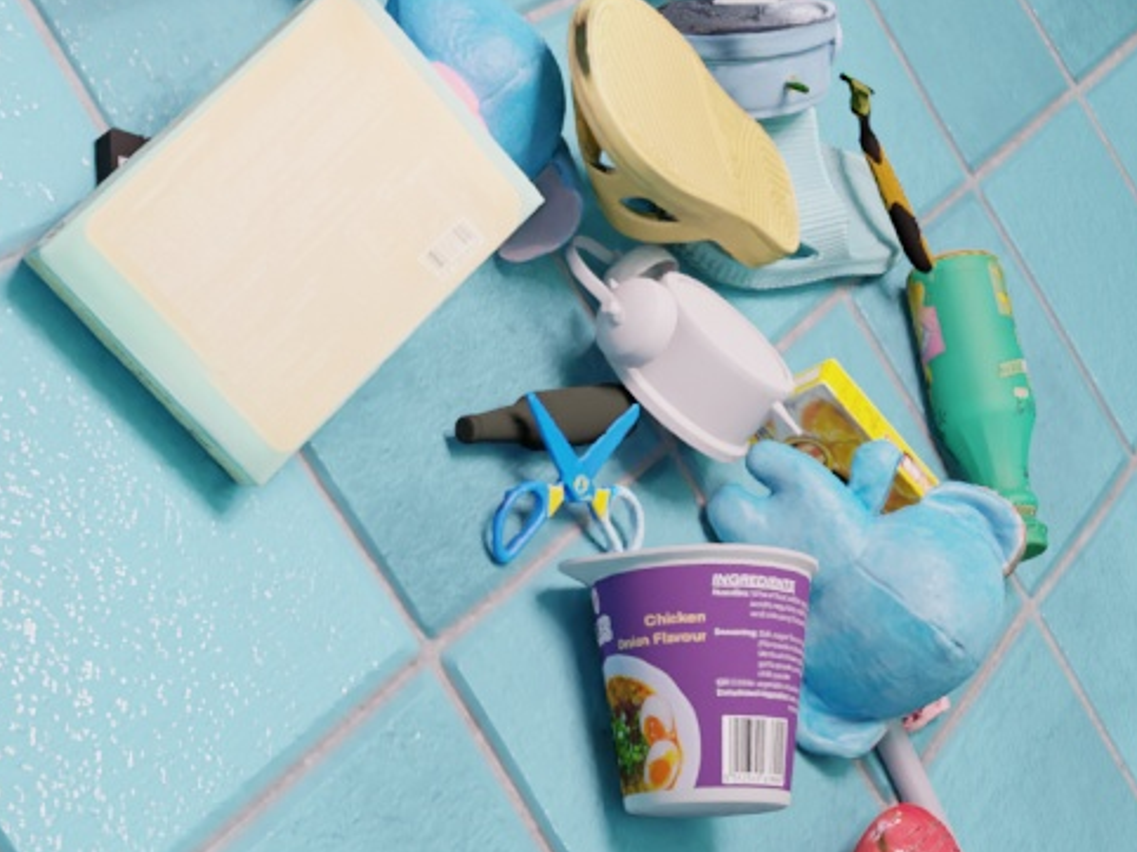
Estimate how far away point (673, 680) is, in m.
1.030
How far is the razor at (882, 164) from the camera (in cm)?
142.2
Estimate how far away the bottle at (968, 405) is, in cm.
144.6
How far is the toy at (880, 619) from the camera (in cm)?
123.8
